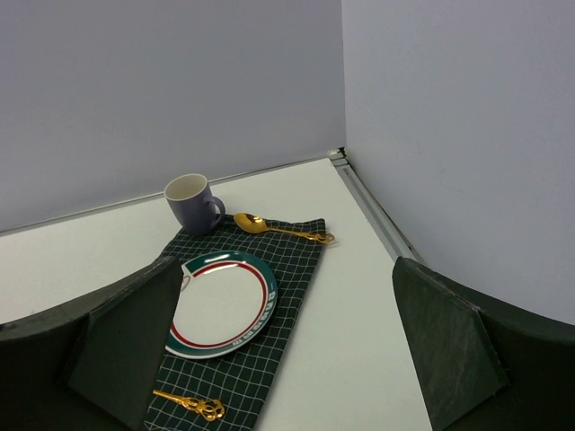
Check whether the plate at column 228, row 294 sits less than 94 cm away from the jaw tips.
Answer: yes
